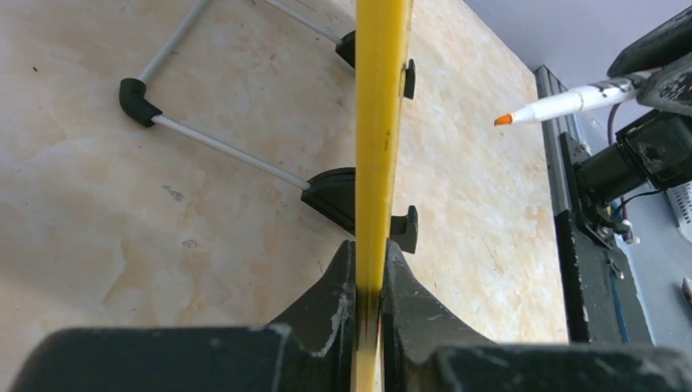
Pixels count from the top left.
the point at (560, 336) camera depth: 34 centimetres
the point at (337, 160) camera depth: 29 centimetres
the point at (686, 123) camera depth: 44 centimetres
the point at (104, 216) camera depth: 18 centimetres
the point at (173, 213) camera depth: 20 centimetres
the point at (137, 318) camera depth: 17 centimetres
